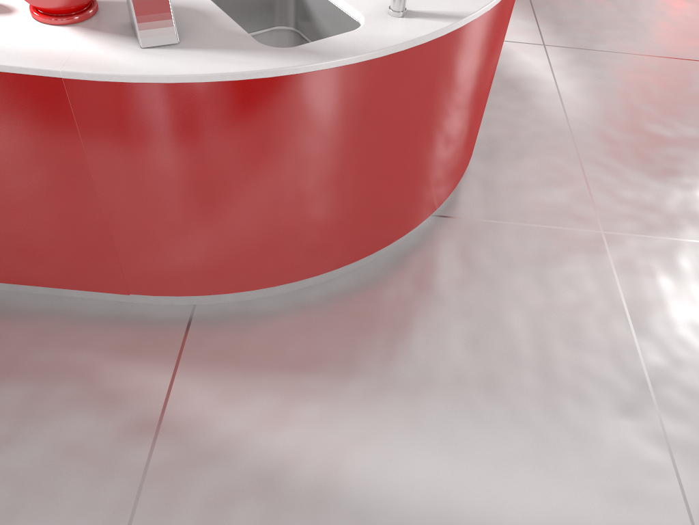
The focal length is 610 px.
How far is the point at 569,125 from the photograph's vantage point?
2905 mm

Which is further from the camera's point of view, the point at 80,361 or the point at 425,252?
the point at 425,252

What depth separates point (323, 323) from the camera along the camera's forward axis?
2.01 metres

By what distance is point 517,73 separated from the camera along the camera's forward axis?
3193 millimetres

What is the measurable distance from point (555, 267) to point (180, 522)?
5.06 feet

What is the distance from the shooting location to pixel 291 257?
1.91 metres

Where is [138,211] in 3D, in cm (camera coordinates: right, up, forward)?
(-58, 14, 165)

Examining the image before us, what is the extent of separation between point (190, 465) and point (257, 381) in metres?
0.31

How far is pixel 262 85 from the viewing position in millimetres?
1425

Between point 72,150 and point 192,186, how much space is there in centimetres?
30

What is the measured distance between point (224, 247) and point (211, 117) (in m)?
0.45

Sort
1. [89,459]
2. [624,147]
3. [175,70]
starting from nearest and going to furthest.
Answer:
1. [175,70]
2. [89,459]
3. [624,147]

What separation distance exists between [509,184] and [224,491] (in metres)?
1.68

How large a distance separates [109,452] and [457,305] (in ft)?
3.89

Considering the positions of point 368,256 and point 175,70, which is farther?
point 368,256

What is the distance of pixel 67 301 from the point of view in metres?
2.00

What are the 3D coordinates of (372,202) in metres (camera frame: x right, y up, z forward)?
(0.07, 0.19, 1.91)

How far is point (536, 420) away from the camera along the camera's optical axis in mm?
1832

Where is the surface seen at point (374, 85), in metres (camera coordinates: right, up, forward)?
(0.06, 0.46, 1.57)

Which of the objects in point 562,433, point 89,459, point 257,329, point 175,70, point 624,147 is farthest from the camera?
point 624,147

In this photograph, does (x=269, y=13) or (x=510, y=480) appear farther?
(x=269, y=13)

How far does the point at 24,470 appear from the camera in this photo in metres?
1.62

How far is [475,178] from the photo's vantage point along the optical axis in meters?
2.58
